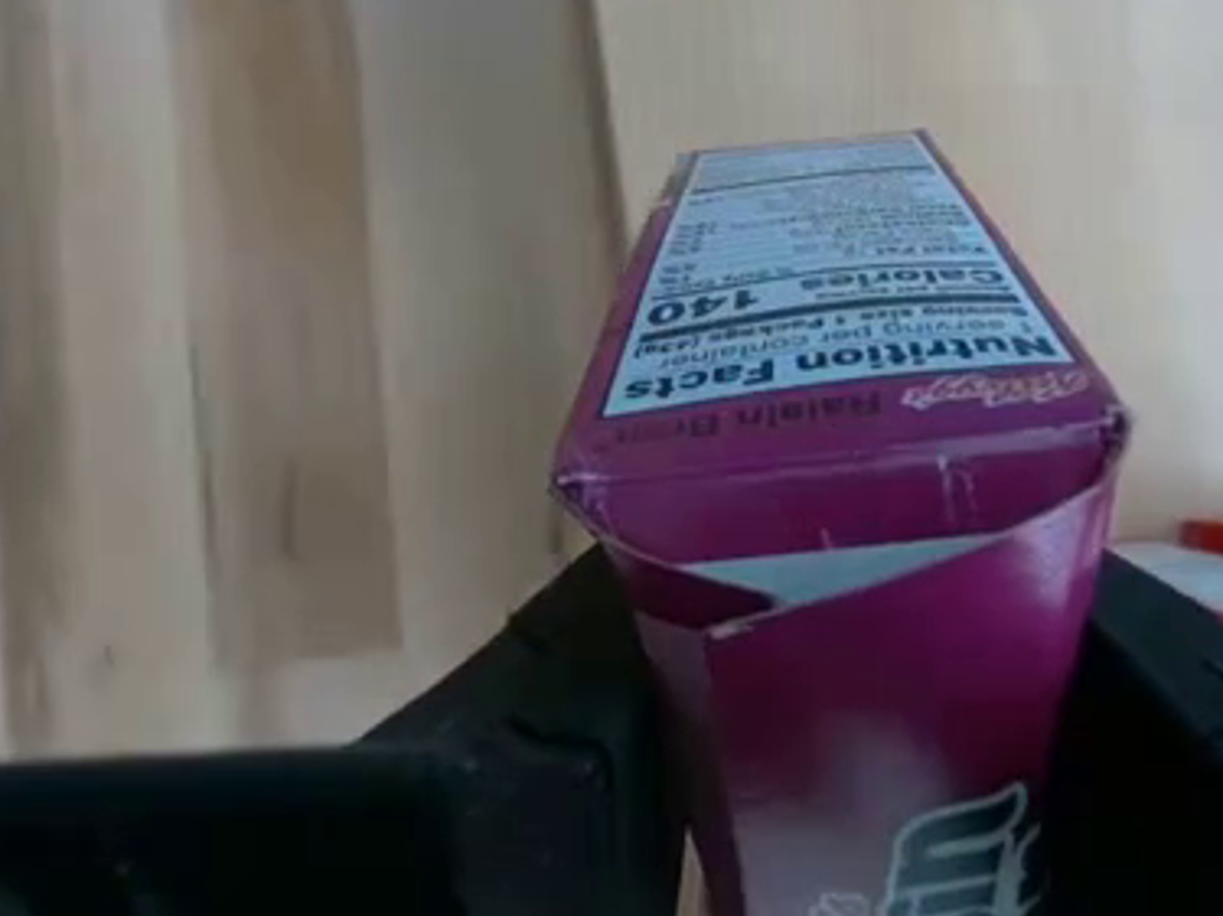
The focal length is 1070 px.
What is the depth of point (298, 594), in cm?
26.0
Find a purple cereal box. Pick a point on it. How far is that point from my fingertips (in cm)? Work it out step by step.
Where the fingertips would meet: pixel (852, 544), depth ≈ 10.9 cm
Purple cereal box: pixel (833, 471), depth ≈ 6.4 cm
Ahead = object depth - fingertip depth = 6.4 - 10.9 = -4.5 cm
Right of the fingertips ≈ -0.5 cm
Down from the fingertips ≈ -1.2 cm
Total distance = √(ahead² + right² + down²) = √((-4.5)² + (-0.5)² + (-1.2)²) = 4.7 cm
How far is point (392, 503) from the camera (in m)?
0.267
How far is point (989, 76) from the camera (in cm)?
26.8
